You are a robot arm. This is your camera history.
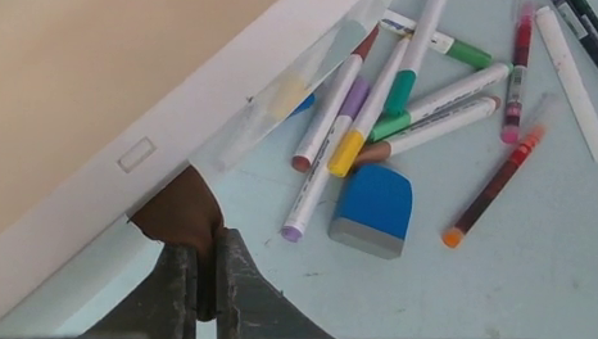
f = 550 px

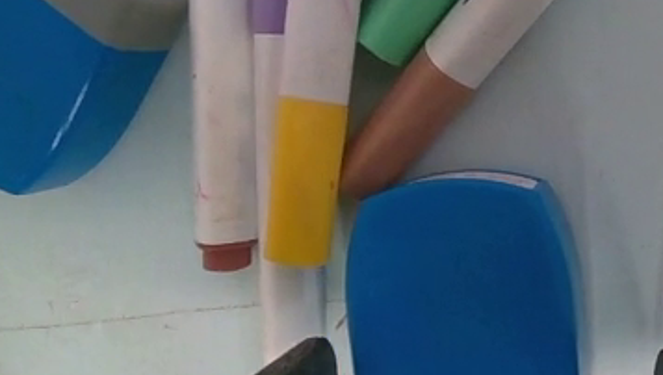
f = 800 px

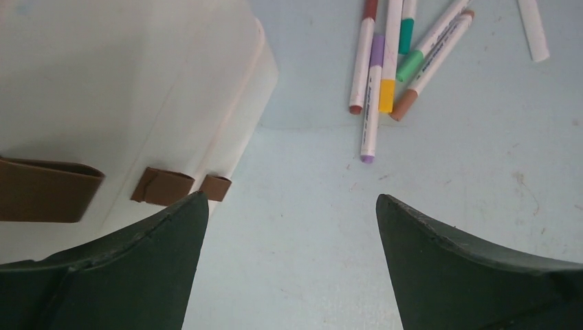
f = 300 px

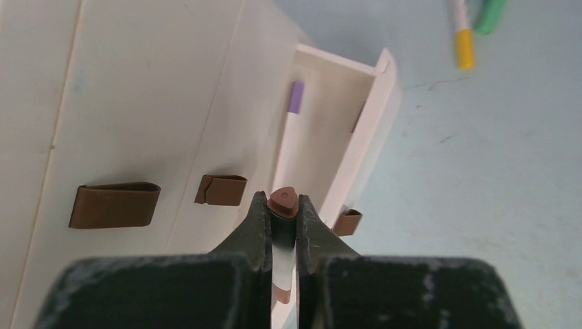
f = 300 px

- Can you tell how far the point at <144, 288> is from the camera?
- 3.3 cm.
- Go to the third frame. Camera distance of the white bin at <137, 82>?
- 11.2 cm.
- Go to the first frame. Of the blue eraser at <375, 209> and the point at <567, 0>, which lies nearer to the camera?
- The blue eraser at <375, 209>.
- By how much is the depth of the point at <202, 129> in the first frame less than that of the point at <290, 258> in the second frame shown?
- 4.0 cm.
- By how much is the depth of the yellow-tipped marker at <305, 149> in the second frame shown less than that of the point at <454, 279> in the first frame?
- 22.6 cm.
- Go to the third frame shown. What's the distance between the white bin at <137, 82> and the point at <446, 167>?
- 26.5 cm.
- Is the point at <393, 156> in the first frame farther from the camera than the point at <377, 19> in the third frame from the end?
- Yes.
